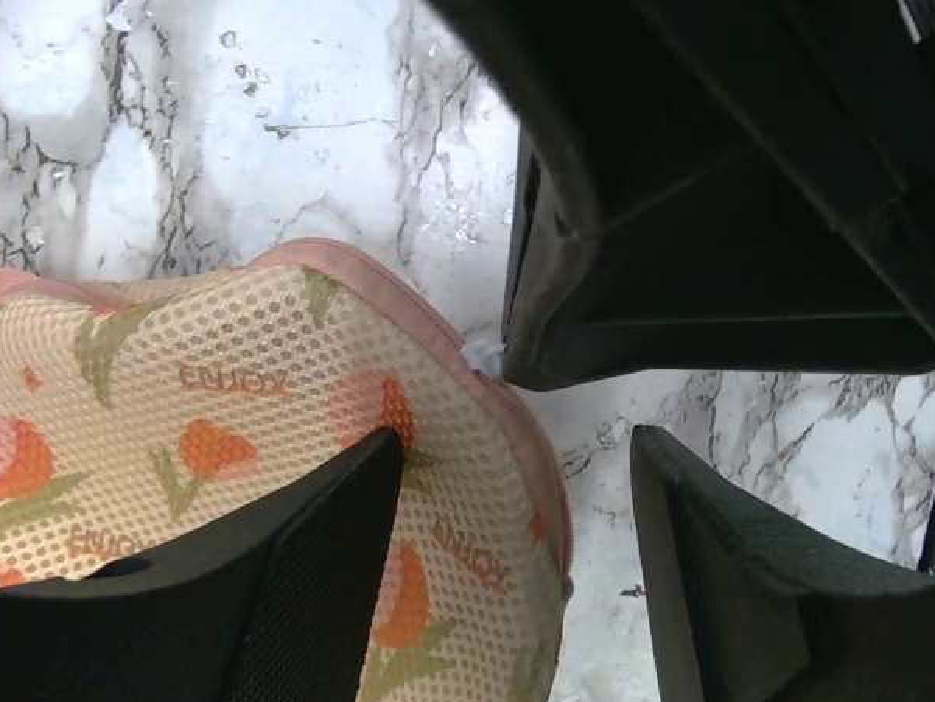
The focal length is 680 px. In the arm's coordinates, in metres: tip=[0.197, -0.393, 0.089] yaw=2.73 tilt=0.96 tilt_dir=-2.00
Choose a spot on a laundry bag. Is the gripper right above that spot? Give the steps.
Laundry bag: at (112, 407)
Spot straight below the gripper: (515, 440)
Gap right in the image ~ -0.089 m
Gap up in the image ~ 0.007 m
Image right, in the arm's axes = (cos(yaw), sin(yaw)) = (cos(2.73), sin(2.73)) = (-0.916, 0.400)
Image up, in the arm's axes = (-sin(yaw), cos(yaw)) = (-0.400, -0.916)
Move = gap right * image right + gap up * image up = -0.089 * (-0.916, 0.400) + 0.007 * (-0.400, -0.916) = (0.079, -0.042) m
Target = tip + move = (0.197, -0.393) + (0.079, -0.042) = (0.276, -0.435) m
Length of the move = sqrt(0.079**2 + (-0.042)**2) = 0.089 m
Lined up (within 0.02 m)? 0.089 >= 0.02, so no
